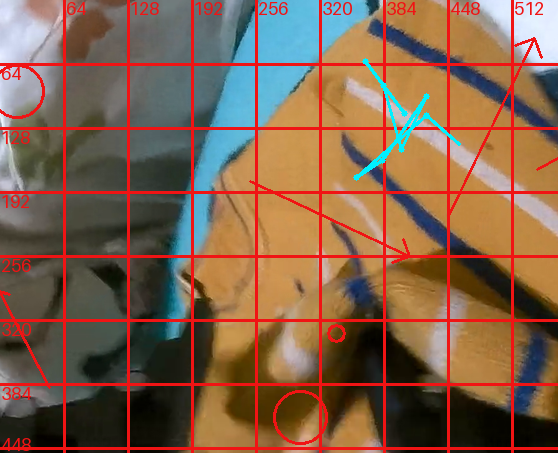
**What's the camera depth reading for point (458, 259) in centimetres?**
9.0

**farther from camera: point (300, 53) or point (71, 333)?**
point (71, 333)

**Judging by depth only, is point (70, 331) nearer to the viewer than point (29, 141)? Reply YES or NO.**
NO.

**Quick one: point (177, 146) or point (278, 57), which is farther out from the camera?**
point (177, 146)

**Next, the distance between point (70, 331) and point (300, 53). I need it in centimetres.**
34.9

